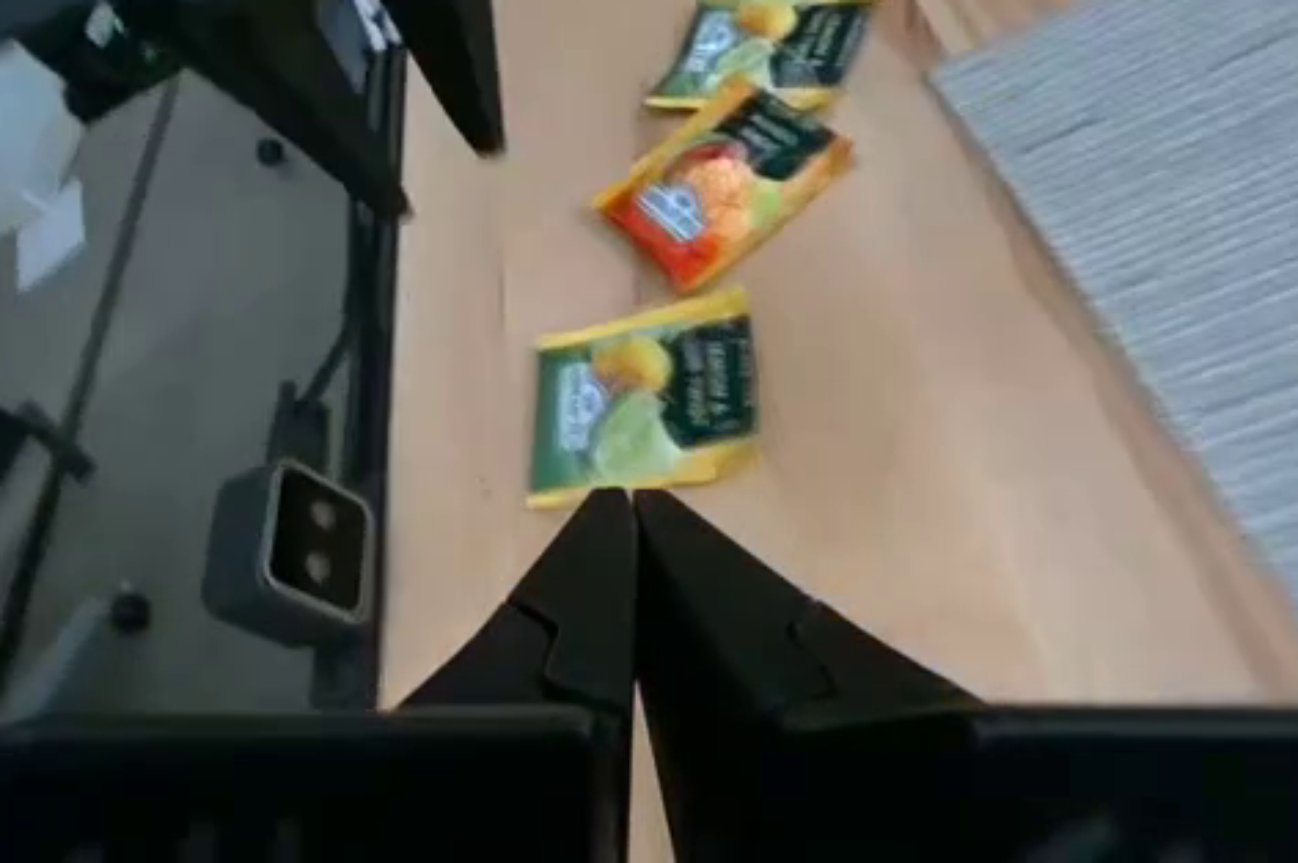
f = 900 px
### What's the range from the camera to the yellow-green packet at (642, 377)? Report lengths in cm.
29.2 cm.

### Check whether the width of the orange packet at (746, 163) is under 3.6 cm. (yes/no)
No.

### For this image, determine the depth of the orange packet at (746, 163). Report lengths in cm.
31.8 cm.

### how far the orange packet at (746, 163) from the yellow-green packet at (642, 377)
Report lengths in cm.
8.9 cm.

